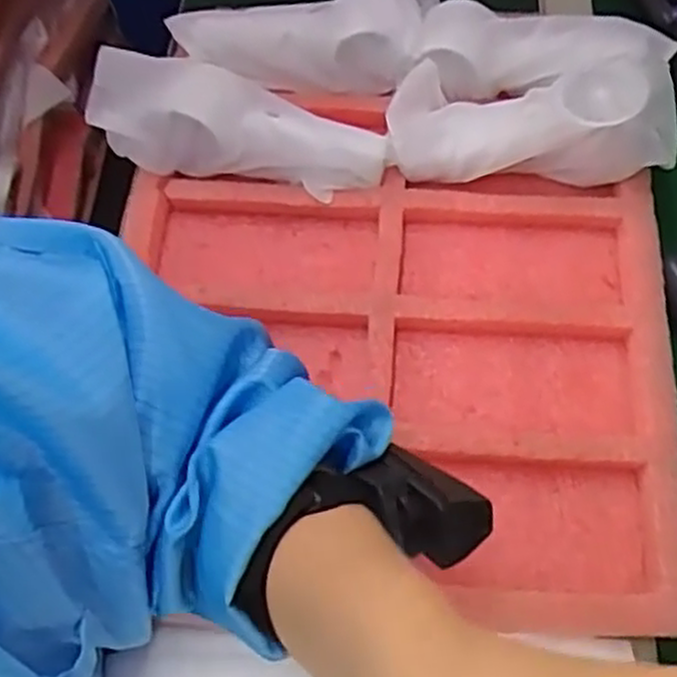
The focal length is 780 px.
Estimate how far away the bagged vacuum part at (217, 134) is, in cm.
51.3
